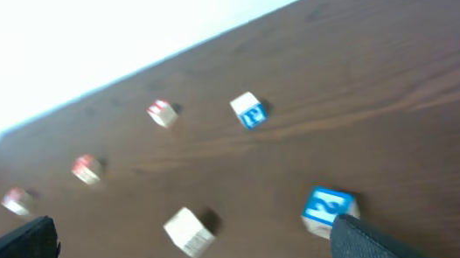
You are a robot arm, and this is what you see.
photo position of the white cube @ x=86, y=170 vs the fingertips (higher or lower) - higher
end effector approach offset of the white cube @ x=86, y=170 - 12.4 inches
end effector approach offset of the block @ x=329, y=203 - 4.2 inches
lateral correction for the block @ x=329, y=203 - right
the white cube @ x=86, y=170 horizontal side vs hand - left
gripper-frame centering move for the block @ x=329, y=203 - right by 4.3 inches / down by 2.8 inches
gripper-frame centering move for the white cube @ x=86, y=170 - left by 6.6 inches / down by 6.7 inches
